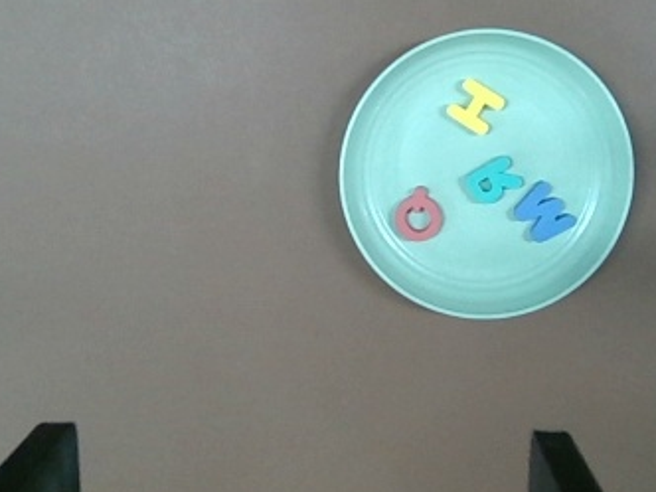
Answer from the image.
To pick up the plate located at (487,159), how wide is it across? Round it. about 0.20 m
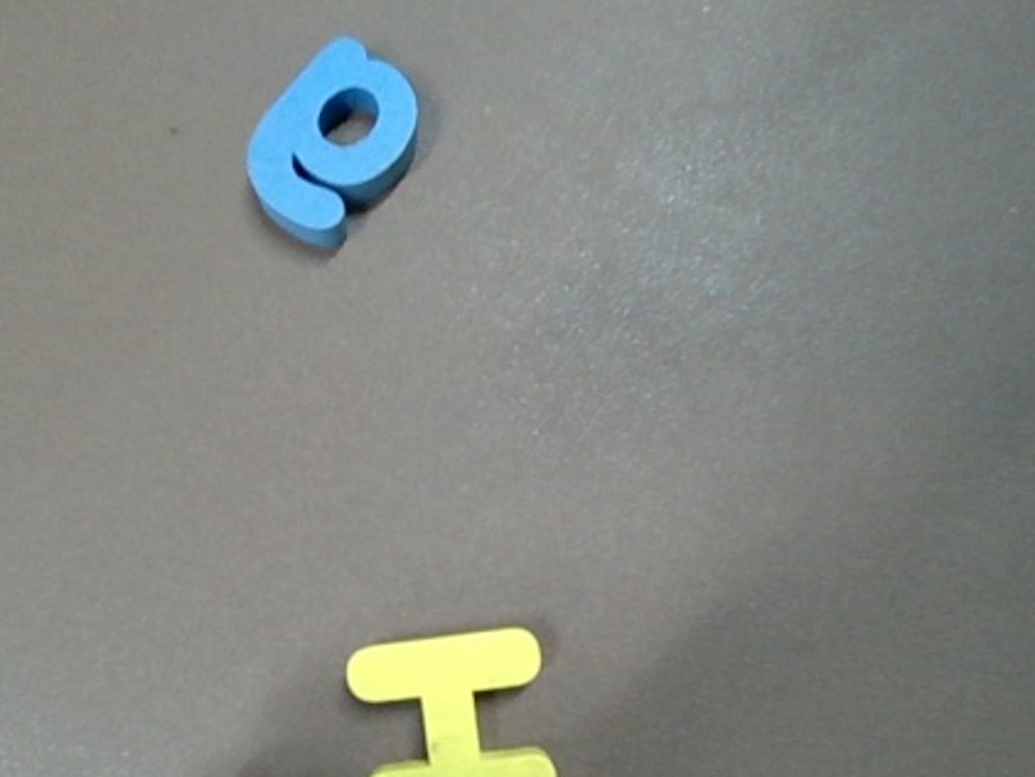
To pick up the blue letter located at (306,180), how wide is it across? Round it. about 0.03 m
